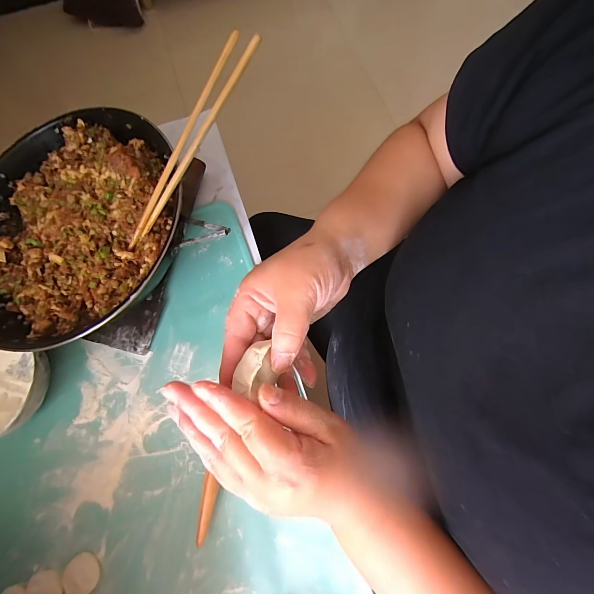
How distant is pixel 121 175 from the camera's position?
1.154 feet

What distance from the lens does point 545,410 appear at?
0.144 m

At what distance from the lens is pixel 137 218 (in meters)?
0.348

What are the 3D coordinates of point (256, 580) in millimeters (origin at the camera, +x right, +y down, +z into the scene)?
(-45, 312, 325)

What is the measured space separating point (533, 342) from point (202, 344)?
0.354m

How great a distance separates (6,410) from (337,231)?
0.461m

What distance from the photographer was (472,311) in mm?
173

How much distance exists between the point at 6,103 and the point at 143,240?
6.553 ft

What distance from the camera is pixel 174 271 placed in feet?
1.417

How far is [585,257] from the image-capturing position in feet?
0.451

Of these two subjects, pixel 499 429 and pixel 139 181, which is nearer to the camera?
pixel 499 429

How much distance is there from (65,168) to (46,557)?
0.466m

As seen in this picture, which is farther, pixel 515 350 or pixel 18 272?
pixel 18 272

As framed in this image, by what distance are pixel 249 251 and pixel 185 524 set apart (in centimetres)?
35.3

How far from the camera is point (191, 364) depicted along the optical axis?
39.2 cm

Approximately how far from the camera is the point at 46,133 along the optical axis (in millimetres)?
407

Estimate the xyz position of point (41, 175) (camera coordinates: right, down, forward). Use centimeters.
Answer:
(-34.1, -16.2, 39.3)

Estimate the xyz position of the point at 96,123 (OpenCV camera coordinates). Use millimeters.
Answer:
(-273, -236, 401)

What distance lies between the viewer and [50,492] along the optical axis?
0.358 meters

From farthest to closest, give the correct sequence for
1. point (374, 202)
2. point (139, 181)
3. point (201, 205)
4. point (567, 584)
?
point (201, 205)
point (139, 181)
point (374, 202)
point (567, 584)

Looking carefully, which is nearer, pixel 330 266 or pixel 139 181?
pixel 330 266

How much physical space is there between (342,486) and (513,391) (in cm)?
10.8

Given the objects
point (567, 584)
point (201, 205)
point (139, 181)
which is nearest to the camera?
point (567, 584)
